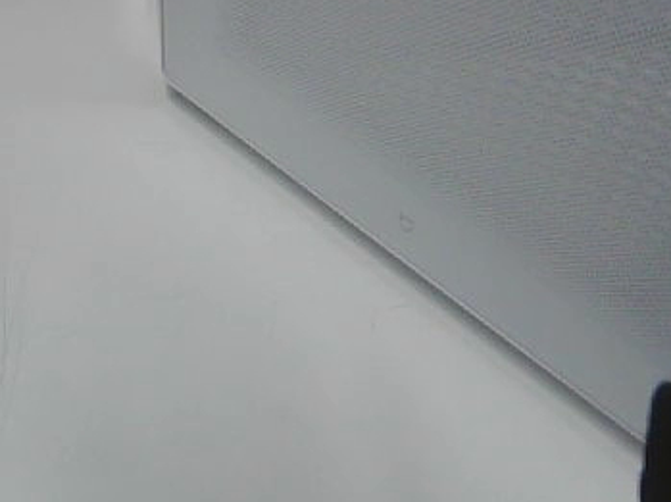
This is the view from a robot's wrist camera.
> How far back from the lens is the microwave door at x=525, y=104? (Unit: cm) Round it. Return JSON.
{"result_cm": 36}
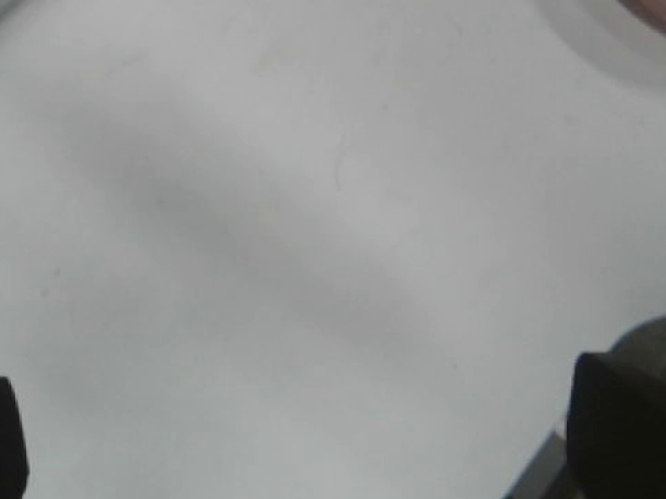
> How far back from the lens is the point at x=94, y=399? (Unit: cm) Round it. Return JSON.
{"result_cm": 29}
